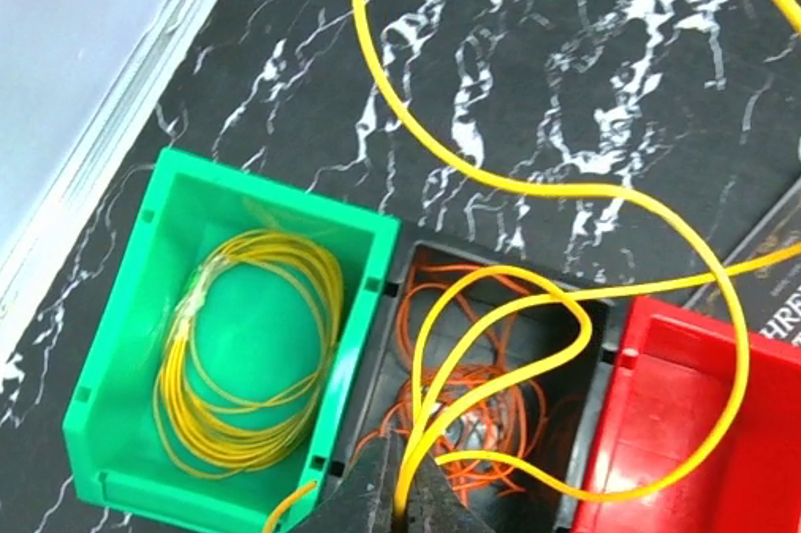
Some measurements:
Turning the image 90 degrees clockwise, in which half would the black bin at pixel (527, 527) land, bottom or top?
Answer: bottom
As a diptych made by cutting this image in two, which panel omits the yellow coil, left or right?
Answer: right
